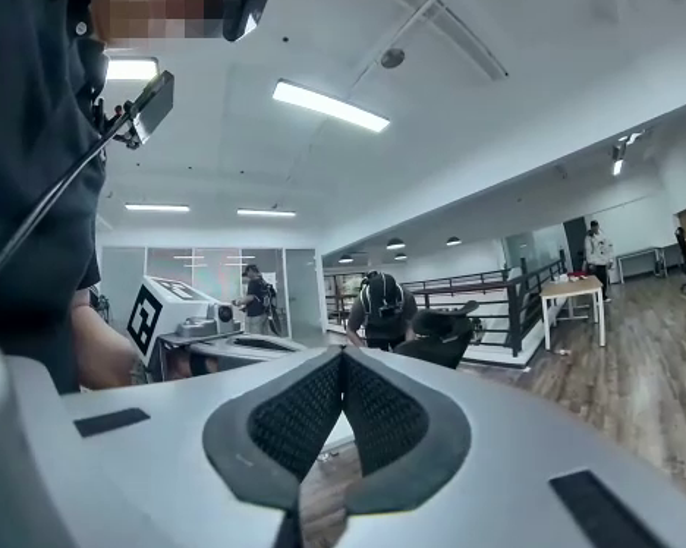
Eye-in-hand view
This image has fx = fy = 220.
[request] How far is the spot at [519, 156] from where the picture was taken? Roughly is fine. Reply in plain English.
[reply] In camera coordinates, the spot at [519, 156] has a depth of 1.8 m.
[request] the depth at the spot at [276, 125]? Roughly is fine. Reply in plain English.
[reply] In camera coordinates, the spot at [276, 125] has a depth of 2.7 m.
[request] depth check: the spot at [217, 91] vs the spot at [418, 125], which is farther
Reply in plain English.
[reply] Between the spot at [217, 91] and the spot at [418, 125], the object deeper in the scene is the spot at [418, 125].
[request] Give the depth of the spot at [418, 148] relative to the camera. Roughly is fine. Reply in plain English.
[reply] The distance from the camera to the spot at [418, 148] is 3.0 m.
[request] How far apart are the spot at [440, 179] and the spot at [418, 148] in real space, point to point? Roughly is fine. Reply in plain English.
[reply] The spot at [440, 179] and the spot at [418, 148] are 0.7 m apart.
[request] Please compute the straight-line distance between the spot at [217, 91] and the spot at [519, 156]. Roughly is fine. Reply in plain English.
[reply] Between the spot at [217, 91] and the spot at [519, 156], the distance is 3.6 m.
